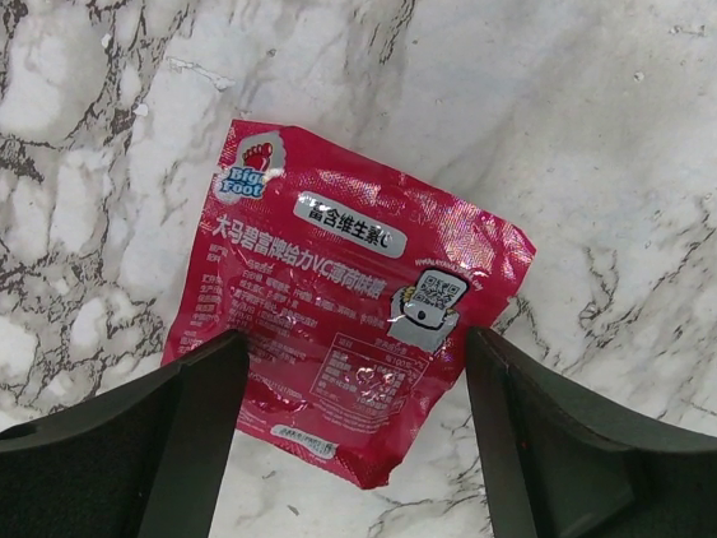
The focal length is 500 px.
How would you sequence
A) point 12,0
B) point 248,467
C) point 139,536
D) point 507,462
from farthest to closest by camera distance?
point 248,467
point 12,0
point 507,462
point 139,536

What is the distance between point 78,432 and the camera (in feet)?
0.241

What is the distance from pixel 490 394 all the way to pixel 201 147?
0.099 metres

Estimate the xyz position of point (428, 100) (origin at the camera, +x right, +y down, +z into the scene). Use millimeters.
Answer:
(18, -43, 128)

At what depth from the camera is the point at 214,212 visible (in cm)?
13.5

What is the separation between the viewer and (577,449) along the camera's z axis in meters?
0.067

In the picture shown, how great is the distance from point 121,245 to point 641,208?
0.492 feet

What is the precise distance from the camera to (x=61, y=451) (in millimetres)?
63

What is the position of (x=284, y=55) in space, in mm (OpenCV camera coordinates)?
(-18, -53, 126)

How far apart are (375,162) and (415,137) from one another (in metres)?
0.013

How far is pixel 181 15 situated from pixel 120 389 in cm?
8.9

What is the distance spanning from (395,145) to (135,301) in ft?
0.308

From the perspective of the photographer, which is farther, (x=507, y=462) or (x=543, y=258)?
(x=543, y=258)

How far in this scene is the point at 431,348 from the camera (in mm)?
143

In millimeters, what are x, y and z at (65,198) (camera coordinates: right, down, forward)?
(-84, -20, 146)

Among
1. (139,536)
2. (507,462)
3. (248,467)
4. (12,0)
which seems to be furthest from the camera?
(248,467)

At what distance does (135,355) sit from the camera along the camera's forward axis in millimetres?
167

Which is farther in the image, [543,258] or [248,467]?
[248,467]

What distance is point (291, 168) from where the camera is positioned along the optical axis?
0.129 meters

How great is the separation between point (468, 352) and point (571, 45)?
0.279ft

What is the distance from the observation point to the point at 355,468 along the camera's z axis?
16.0 centimetres

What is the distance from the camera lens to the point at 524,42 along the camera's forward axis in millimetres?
121
